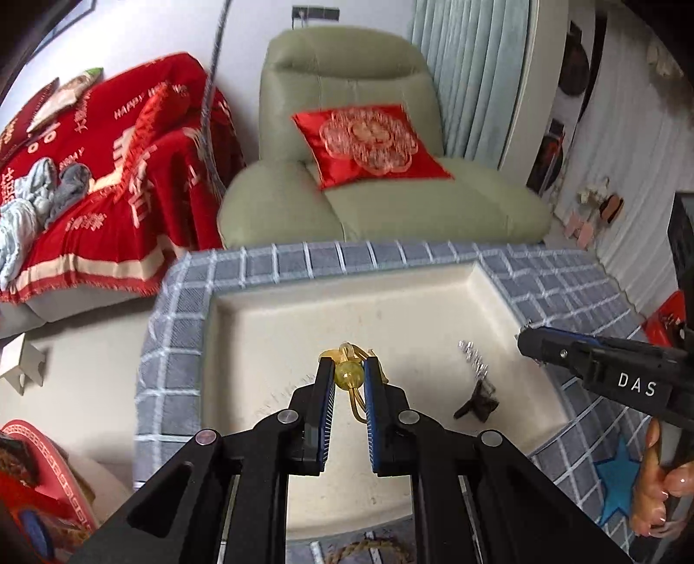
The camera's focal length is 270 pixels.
How far back from the lens is the cream tray at (269, 313) (cm)?
25.7 centimeters
What is the depth value of the point at (279, 431) (cm)?
7.1 centimeters
